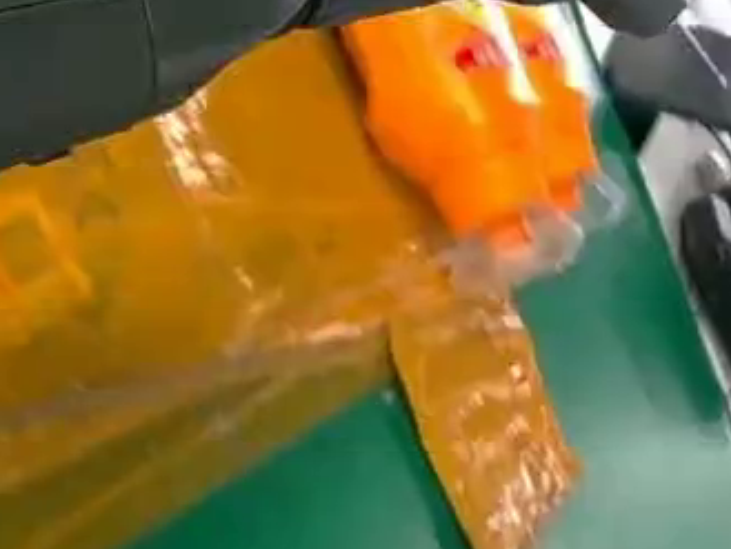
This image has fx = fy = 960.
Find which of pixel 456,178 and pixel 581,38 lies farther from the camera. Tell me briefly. Pixel 581,38 is further away.
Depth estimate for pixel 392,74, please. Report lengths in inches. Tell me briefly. The depth is 15.7 in.
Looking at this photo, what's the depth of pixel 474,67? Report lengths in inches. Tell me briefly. Estimated at 15.5 in.
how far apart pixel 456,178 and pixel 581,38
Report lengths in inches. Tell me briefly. 16.0 in
